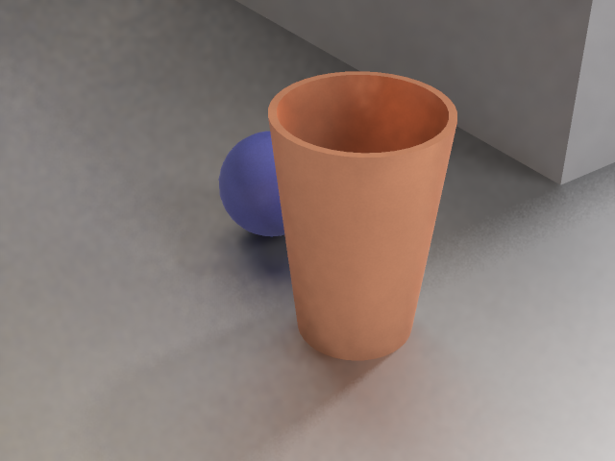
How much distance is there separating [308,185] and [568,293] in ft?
0.47

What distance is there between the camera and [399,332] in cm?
36.6

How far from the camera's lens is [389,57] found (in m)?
0.56

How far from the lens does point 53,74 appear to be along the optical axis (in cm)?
58.3

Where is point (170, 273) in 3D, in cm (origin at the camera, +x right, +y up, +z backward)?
(-5.9, -1.9, -41.3)

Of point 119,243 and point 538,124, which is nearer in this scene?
point 119,243

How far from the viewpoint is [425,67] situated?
53.4 cm

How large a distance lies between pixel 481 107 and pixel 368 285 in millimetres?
198

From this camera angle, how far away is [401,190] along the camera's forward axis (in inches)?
12.48

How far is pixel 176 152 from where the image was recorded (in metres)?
0.50

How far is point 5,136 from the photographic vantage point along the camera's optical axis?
0.52 metres

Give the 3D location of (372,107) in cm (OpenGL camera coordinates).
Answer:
(2.5, 4.7, -36.3)

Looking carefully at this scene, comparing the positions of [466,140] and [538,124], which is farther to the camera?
[466,140]

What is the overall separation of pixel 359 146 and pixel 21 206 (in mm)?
182

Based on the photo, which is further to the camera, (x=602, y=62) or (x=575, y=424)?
(x=602, y=62)

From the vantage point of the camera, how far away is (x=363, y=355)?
365 millimetres

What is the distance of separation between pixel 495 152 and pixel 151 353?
22.6 cm
